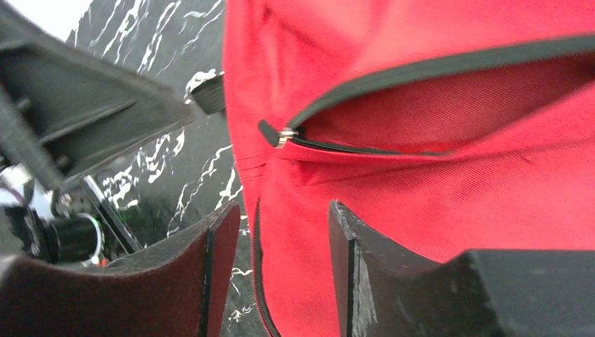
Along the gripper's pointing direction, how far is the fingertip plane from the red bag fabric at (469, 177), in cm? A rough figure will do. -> Close to 3 centimeters.
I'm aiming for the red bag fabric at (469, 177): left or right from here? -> Right.
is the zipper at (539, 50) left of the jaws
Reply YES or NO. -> NO
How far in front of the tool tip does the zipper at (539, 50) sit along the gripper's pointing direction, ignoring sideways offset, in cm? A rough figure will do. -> Around 4 centimeters to go.
